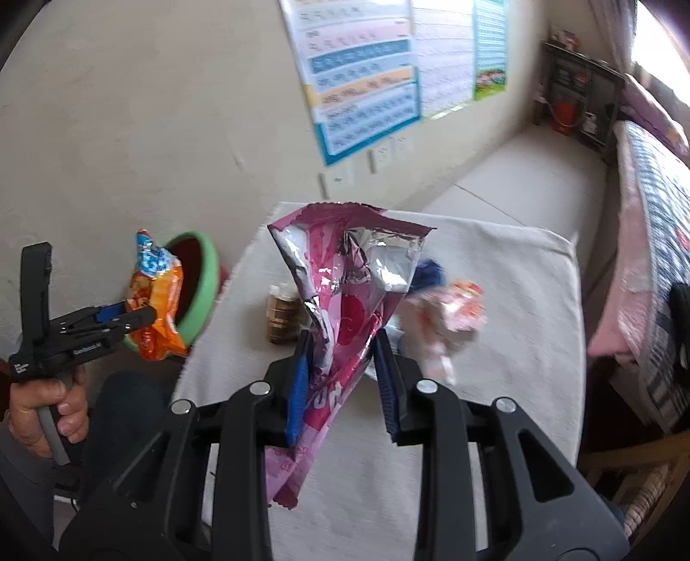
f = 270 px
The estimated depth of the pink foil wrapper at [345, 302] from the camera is 118 mm.
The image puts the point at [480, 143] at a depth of 1080 mm.
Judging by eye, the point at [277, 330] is 314 mm from the camera.
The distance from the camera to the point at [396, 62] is 541 mm.
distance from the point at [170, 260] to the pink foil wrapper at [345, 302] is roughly 214 mm
